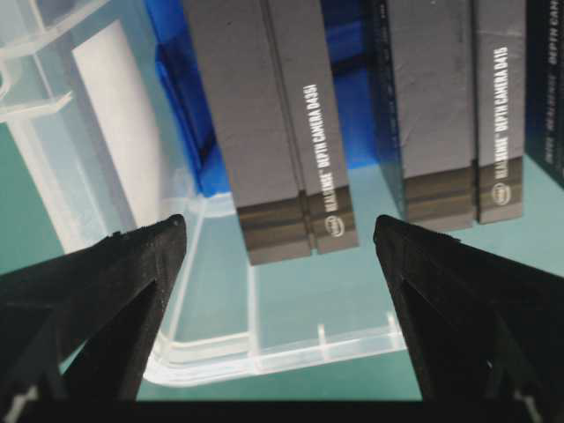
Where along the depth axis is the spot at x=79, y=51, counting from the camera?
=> 0.214 meters
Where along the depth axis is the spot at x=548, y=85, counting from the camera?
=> 0.265 meters
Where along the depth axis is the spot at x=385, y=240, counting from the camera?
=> 0.154 meters
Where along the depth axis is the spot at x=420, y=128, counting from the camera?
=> 0.243 meters
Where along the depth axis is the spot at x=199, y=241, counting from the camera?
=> 0.319 meters
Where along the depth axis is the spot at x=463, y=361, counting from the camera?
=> 0.126 meters
